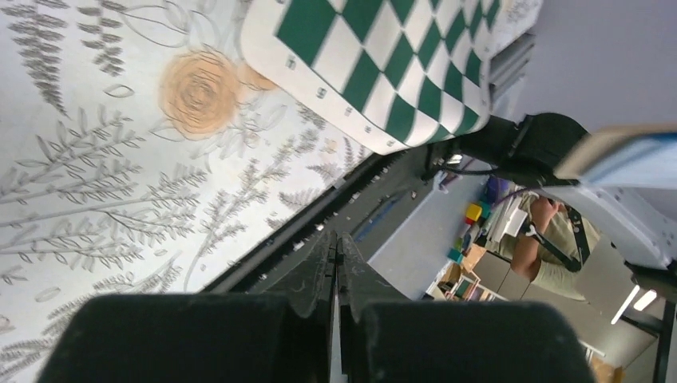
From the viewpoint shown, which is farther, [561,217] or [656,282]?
[561,217]

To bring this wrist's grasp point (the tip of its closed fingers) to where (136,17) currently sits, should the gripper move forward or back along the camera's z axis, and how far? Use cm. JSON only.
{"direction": "back", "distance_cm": 2.3}

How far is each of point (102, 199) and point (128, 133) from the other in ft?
0.10

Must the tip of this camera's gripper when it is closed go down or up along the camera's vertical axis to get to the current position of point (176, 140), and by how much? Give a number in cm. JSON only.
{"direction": "up", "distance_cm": 4.4}

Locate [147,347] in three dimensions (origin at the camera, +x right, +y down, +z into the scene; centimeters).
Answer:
(-1.7, 1.4, 3.1)

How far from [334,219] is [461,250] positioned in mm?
648

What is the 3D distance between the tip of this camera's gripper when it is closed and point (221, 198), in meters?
0.08

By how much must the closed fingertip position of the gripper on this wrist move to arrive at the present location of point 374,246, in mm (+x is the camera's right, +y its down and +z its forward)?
(43, 42, 260)

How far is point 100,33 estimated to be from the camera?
0.12 m

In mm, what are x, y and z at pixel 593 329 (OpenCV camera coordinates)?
(3076, 1637, 4119)

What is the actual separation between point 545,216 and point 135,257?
1500 mm

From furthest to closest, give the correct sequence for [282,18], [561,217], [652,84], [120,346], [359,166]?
[561,217] > [652,84] > [359,166] > [282,18] > [120,346]

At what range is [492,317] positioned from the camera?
3.2 cm

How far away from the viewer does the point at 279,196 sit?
0.24 meters

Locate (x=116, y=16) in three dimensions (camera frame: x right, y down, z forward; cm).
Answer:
(-8.0, -6.4, 12.1)

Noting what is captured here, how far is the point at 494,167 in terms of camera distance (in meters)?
0.45

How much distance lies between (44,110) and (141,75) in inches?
1.37

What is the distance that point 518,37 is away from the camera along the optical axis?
1.944 ft

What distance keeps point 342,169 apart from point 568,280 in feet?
4.81

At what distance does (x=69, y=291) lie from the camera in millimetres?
148

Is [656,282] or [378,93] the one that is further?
[656,282]

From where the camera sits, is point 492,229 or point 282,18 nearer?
point 282,18

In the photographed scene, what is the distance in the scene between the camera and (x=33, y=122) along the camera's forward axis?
0.378 feet

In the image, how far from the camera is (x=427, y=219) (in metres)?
0.56

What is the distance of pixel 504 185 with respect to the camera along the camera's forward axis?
0.84m

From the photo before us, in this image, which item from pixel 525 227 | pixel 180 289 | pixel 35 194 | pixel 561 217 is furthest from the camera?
pixel 525 227

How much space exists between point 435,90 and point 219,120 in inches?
9.79
